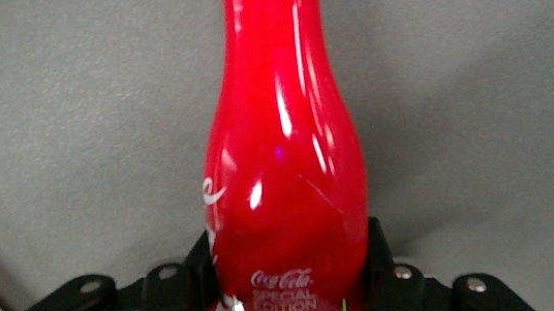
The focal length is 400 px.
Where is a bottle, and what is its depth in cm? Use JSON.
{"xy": [280, 131], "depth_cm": 10.2}
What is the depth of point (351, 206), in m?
0.109
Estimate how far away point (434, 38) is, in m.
0.133
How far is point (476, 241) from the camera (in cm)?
15.2
